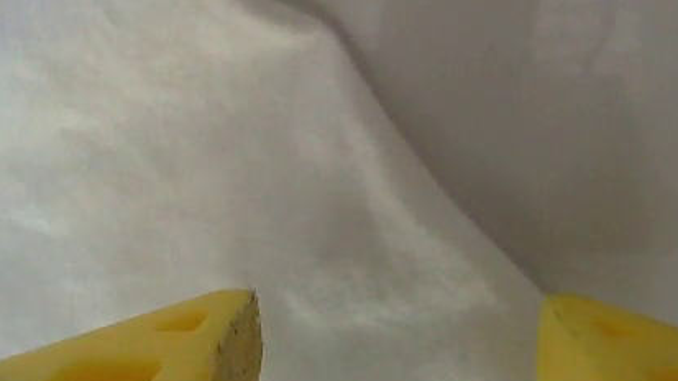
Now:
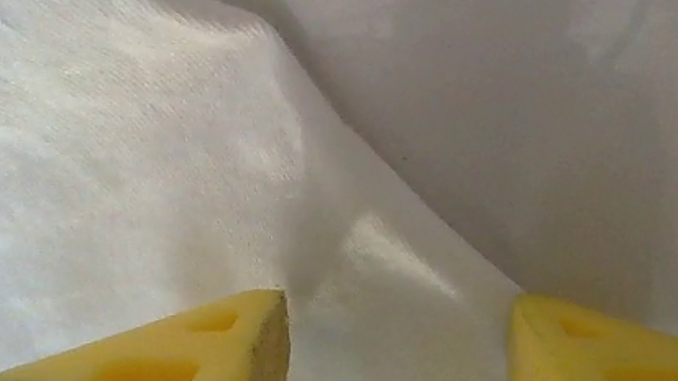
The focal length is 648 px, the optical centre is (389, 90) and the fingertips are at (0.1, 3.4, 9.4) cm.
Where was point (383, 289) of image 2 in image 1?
[413, 280]
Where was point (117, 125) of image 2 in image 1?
[182, 117]
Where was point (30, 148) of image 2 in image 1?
[102, 137]
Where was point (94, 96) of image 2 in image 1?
[168, 89]
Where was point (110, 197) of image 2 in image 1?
[168, 186]
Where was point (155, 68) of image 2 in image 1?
[225, 64]
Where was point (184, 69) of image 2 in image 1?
[251, 67]
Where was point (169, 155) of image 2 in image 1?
[226, 147]
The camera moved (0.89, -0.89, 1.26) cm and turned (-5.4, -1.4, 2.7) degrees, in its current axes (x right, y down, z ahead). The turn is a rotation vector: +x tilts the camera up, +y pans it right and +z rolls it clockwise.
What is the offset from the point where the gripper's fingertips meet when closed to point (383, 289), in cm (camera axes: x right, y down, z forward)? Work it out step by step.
Match in image 1: (413, 280)
Lens distortion: small
Corrected for the turn = (413, 280) rotated by (5.4, 1.4, -2.7) degrees = (435, 214)
Parallax in y = 214 - 289 = -75 px
Pixels from centre = 214 - 90 = 124 px
Depth = (focal length * move down - pixels from centre * move ahead) / parallax = (648 * (-0.89) - 124 * 1.26) / (-75) = (-576.72 - 156.24) / (-75) = -732.96 / (-75) = 9.8 cm
Right of the camera = (x - centre x) * depth / focal length = (383 - 389) * 9.8 / 648 = -0.1 cm
Down from the camera = (y - centre y) * depth / focal length = (289 - 90) * 9.8 / 648 = 3.0 cm
From the fingertips = (right, down, depth) - fingertips = (-0.1, 3.0, 9.8) - (0.1, 3.4, 9.4) = (-0.2, -0.4, 0.4) cm
If I closed now, would that point be between the fingertips? yes
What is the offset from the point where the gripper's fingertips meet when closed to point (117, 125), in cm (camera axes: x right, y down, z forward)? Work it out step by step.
Match in image 1: (182, 117)
Lens distortion: small
Corrected for the turn = (182, 117) rotated by (5.4, 1.4, -2.7) degrees = (199, 65)
Parallax in x = 199 - 117 = 82 px
Pixels from centre = 199 - 389 = -190 px
Depth = (focal length * move right - pixels from centre * move ahead) / parallax = (648 * 0.89 - (-190) * 1.26) / 82 = (576.72 - (-239.4)) / 82 = 816.12 / 82 = 10.0 cm
Right of the camera = (x - centre x) * depth / focal length = (117 - 389) * 10.0 / 648 = -4.2 cm
Down from the camera = (y - centre y) * depth / focal length = (125 - 90) * 10.0 / 648 = 0.5 cm
From the fingertips = (right, down, depth) - fingertips = (-4.2, 0.5, 10.0) - (0.1, 3.4, 9.4) = (-4.3, -2.9, 0.6) cm
If I closed now, would that point be between the fingertips? no
